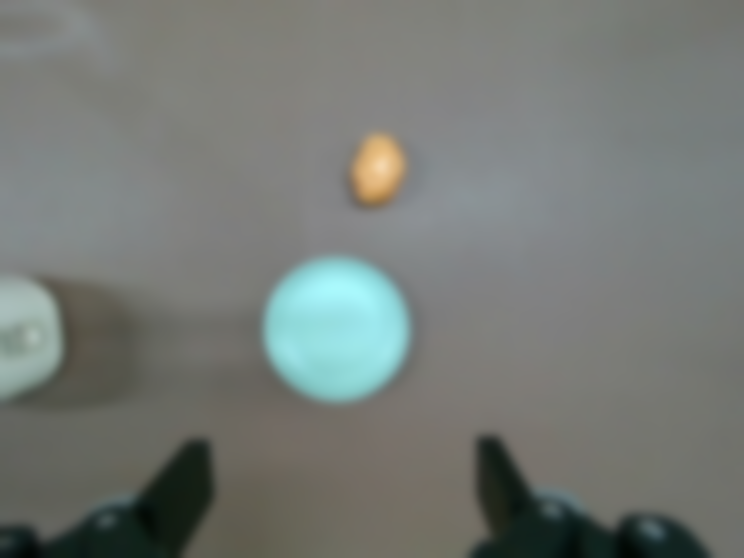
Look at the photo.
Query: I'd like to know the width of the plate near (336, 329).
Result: 19.8 centimetres.
